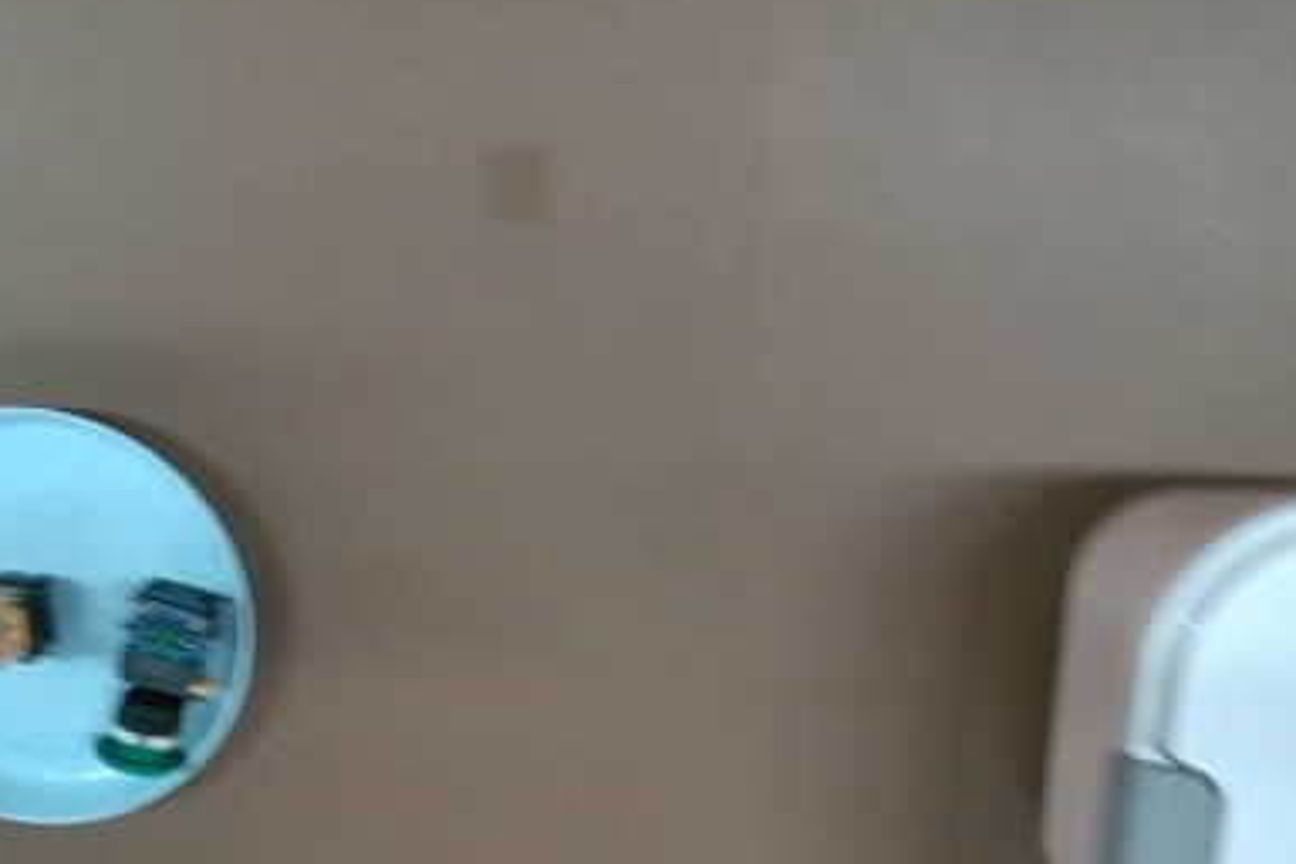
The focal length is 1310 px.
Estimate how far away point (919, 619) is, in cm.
56.8
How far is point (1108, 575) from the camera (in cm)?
48.6
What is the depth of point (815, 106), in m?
0.525
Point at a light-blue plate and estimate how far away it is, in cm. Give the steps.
Pixel: (35, 491)
Opposite edges: (33, 410), (33, 821)
Apparent size = 821 − 410 = 411 px
True size ≈ 18.3 cm
Depth = focal length × true size / apparent size = 1310 × 18.3 / 411 = 58.3 cm
